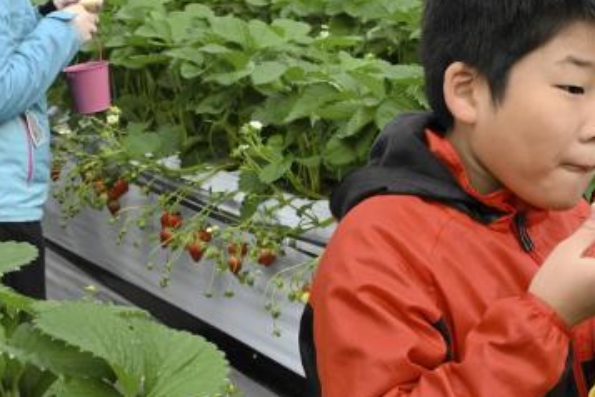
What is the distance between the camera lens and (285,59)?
4.30 meters

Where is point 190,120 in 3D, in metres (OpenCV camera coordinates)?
(-0.41, -0.29, 4.98)

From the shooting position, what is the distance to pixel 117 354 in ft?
3.80

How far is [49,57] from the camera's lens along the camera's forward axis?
309 cm

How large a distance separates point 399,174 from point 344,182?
4.3 inches

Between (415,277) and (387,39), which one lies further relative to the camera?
(387,39)

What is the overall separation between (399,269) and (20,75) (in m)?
1.70

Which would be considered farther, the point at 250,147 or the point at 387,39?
the point at 387,39

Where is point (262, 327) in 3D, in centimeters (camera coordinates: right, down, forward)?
(-11, 41, 420)

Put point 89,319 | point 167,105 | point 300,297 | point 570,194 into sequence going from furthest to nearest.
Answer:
point 167,105
point 300,297
point 570,194
point 89,319

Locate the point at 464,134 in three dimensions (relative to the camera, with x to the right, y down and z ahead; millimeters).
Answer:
(211, -81, 1657)

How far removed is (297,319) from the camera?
404cm

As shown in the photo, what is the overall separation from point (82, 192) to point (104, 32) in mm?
841

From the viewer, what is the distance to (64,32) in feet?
10.4

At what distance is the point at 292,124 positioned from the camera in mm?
4131

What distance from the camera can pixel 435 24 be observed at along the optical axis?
166 cm

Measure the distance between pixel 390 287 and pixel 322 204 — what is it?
2567 millimetres

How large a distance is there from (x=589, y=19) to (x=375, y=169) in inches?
12.9

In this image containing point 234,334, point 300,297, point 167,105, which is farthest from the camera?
point 167,105

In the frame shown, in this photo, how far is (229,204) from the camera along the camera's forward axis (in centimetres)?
443

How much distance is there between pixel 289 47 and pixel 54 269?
167cm

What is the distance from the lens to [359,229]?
5.20 ft

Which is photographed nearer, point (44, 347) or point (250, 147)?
point (44, 347)
